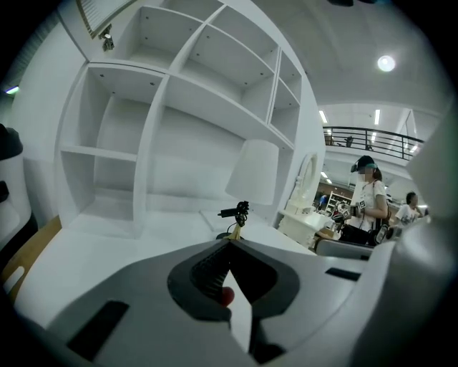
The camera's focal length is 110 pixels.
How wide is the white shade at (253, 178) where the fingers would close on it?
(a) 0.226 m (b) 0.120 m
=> b
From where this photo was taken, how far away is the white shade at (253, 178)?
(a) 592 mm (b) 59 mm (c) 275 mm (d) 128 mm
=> c
